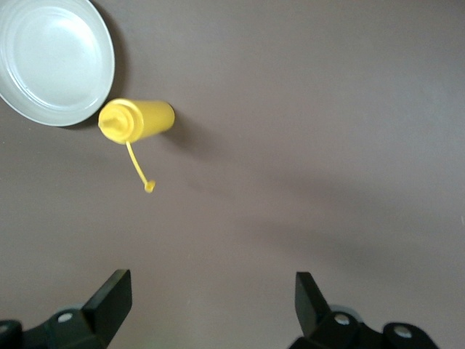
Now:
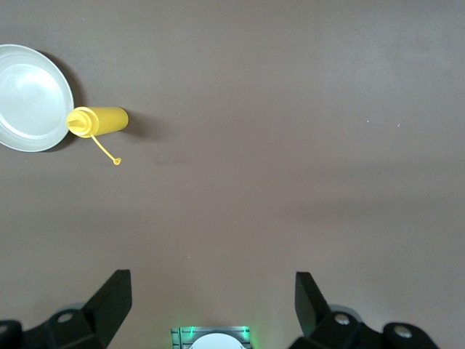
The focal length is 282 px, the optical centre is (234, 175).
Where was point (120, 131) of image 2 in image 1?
[161, 134]
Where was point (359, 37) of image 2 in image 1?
out of view
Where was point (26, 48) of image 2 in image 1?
out of view
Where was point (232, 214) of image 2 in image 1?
[259, 272]
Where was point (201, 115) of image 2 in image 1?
[266, 146]
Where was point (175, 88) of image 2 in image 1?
[246, 103]
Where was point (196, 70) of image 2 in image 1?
[281, 90]
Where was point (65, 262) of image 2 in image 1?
[38, 261]
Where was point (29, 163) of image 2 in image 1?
[32, 132]
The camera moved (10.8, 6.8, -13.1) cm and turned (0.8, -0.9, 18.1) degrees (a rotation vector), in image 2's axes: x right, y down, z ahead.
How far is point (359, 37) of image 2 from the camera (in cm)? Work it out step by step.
Match in image 1: out of view, so can't triangulate
Depth by eye ≈ 53.2 cm
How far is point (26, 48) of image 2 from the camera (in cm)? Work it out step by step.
Match in image 1: out of view, so can't triangulate
Depth by eye ≈ 51.5 cm
